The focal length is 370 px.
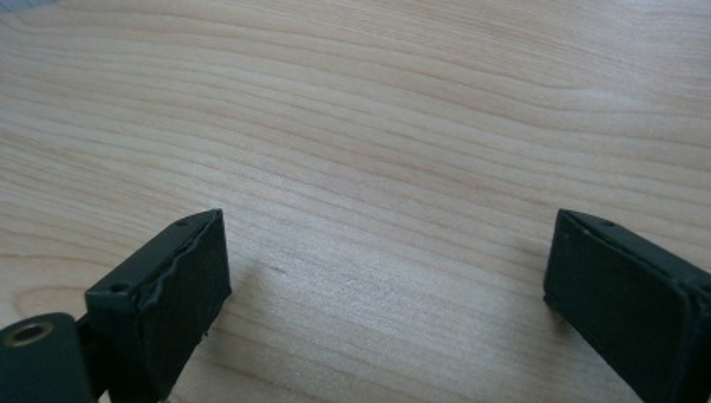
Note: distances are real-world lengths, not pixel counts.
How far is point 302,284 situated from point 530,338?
6.1 centimetres

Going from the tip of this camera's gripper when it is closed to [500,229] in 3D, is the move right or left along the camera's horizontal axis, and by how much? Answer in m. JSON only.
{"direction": "right", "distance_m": 0.033}

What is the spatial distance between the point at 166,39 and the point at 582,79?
16.0cm

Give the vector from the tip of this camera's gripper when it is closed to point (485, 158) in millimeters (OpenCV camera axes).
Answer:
(33, -20, 3)

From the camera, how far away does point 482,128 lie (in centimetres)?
12.1

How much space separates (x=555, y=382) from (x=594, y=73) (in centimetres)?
10.6

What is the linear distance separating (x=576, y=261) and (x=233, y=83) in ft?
0.403

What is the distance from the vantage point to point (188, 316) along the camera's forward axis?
7.0 cm

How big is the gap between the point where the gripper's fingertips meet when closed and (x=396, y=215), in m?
0.006

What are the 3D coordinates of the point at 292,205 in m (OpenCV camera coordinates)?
(-0.019, 0.001, 0.112)

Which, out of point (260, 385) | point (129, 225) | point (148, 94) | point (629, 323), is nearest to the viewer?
point (629, 323)

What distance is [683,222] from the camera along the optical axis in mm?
103

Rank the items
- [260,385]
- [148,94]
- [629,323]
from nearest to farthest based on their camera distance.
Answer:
1. [629,323]
2. [260,385]
3. [148,94]

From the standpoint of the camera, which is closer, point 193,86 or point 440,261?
point 440,261

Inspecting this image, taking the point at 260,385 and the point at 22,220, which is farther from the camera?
the point at 22,220

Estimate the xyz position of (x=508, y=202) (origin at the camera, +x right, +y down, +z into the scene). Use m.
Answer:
(0.046, 0.000, 0.109)

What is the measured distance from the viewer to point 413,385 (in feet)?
0.291

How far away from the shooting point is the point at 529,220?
0.106 metres

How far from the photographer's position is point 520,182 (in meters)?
0.111

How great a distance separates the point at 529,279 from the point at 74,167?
147 millimetres

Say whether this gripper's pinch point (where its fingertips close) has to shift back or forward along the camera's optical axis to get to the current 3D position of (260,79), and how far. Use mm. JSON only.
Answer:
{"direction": "forward", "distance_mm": 23}

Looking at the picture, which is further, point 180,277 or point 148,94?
point 148,94

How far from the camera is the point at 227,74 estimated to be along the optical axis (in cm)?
13.8

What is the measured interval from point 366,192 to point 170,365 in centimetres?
6.8

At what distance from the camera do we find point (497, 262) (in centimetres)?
10.1

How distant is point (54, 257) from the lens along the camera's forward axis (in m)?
0.108

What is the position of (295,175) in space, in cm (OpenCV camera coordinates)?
(-1.9, -0.8, 11.6)
